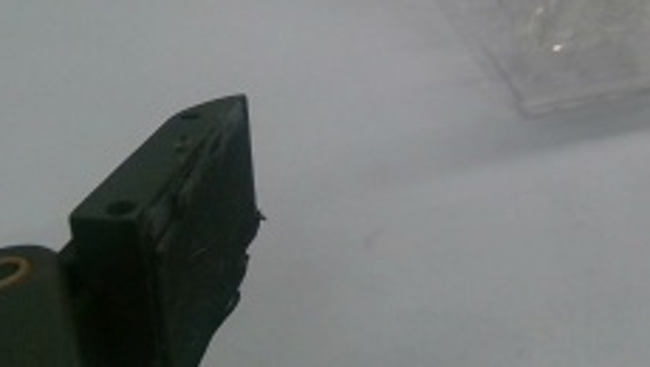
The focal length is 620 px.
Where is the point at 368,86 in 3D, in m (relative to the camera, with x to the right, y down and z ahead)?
(0.018, -0.039, 0.241)

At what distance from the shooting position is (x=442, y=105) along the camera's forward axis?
234mm

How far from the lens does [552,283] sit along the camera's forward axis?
184 mm

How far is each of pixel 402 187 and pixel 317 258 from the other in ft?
0.13

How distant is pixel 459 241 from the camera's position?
19.4cm

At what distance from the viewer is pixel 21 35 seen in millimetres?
259

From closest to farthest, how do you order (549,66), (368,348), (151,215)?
(151,215) < (368,348) < (549,66)

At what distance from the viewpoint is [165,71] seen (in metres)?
0.24

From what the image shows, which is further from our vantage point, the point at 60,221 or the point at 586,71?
the point at 586,71

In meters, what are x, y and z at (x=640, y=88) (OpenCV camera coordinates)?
(0.131, -0.039, 0.239)

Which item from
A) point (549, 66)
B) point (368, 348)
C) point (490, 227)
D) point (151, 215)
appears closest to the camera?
point (151, 215)

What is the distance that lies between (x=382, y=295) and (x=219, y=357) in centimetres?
4.8

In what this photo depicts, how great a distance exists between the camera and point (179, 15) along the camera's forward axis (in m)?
0.27

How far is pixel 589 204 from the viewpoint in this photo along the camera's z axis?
0.667ft

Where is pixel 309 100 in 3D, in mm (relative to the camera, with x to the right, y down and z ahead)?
(-5, -32, 236)

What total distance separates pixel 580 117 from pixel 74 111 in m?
0.19

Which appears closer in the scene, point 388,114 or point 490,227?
point 490,227

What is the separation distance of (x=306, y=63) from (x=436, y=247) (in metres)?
0.10

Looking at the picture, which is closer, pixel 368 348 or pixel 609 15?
pixel 368 348

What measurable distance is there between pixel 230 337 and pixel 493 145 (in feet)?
0.37

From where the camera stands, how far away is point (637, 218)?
0.653 feet

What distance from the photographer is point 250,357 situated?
0.17 meters

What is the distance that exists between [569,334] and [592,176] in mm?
65
